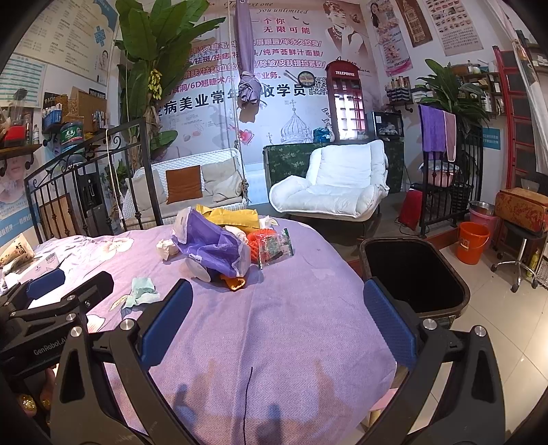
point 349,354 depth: 180 mm
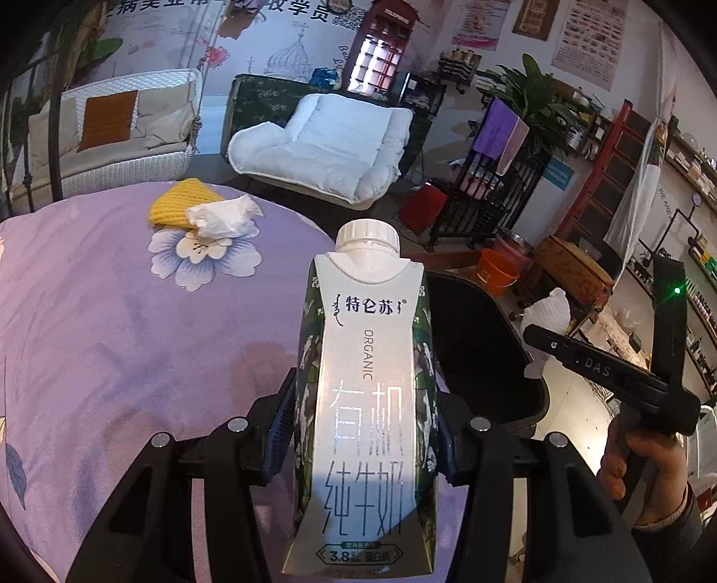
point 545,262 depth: 1327 mm
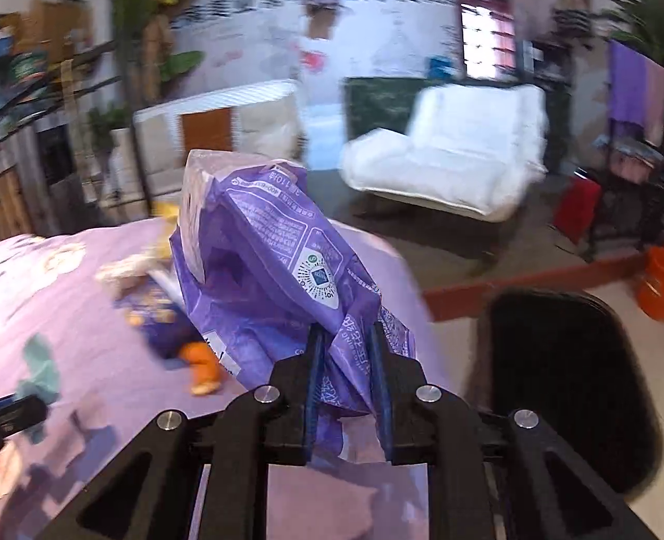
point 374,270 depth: 362 mm
